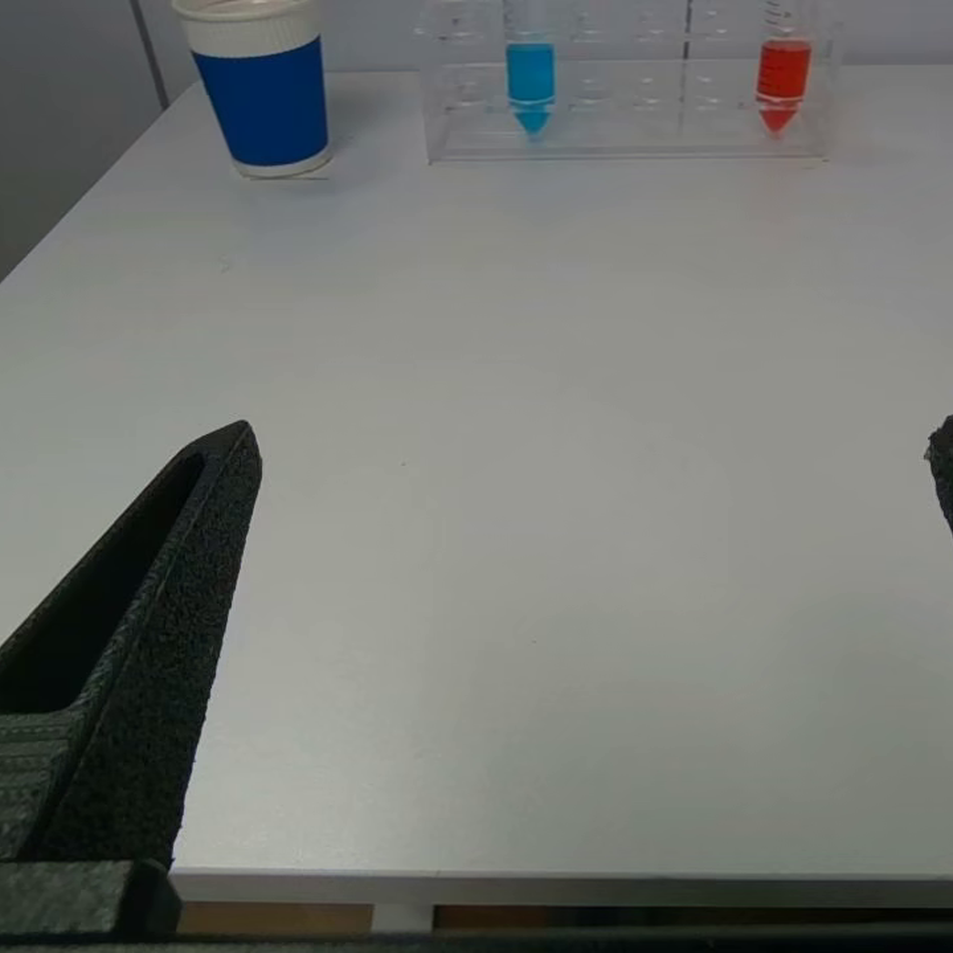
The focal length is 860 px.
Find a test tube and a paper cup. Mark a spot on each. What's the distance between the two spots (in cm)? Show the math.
Test tube: pixel (531, 81), depth ≈ 50.9 cm
Paper cup: pixel (256, 41), depth ≈ 46.4 cm
Gap in the image plane ≈ 15.0 cm
Depth gap = 50.9 - 46.4 = 4.5 cm
Distance = √(gap in the image plane² + depth gap²) = √(15.0² + 4.5²) = 15.7 cm
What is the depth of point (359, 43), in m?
0.644
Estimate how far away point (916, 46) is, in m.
0.636
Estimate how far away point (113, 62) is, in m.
0.709
